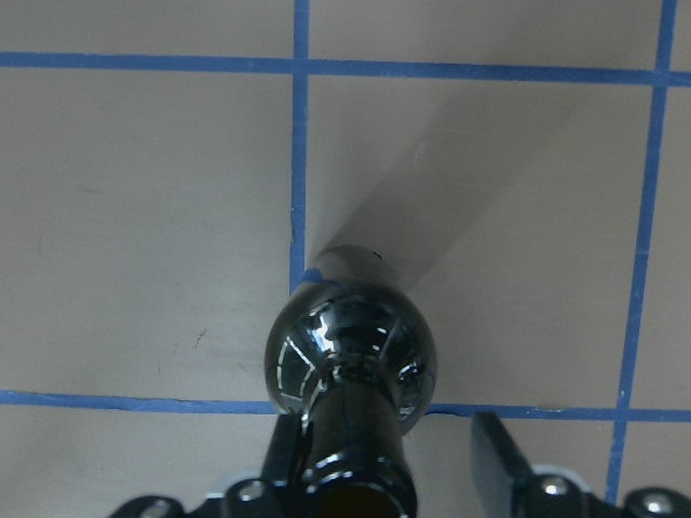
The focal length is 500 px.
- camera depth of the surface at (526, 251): 35 cm
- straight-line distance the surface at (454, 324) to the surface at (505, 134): 14 cm
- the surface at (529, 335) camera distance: 36 cm
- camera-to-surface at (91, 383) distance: 37 cm
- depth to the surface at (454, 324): 36 cm
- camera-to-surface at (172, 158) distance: 34 cm
